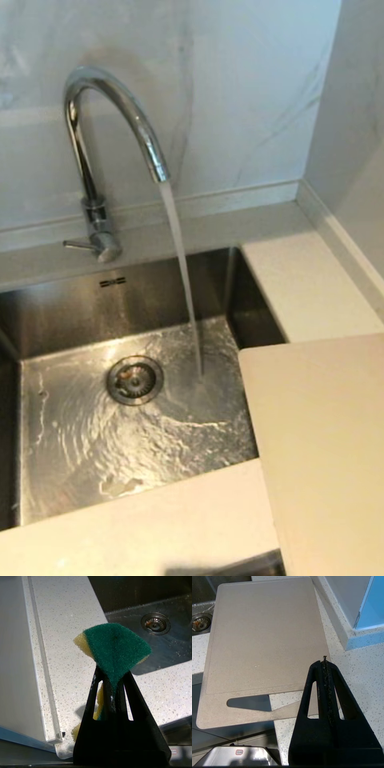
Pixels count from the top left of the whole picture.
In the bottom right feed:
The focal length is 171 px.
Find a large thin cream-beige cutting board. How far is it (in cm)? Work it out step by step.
Position in the image: (263, 637)
Edges: (206, 657), (327, 647)
Size in the image = sqrt((327 - 206)^2 + (657 - 647)^2) = 121 px
Physical size: about 25.1 cm
Distance from the camera = focal length * physical size / size in the image = 171 * 25.1 / 121 = 35.5 cm
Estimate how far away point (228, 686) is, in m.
0.314
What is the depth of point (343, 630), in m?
0.320
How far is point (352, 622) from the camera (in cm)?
30.9
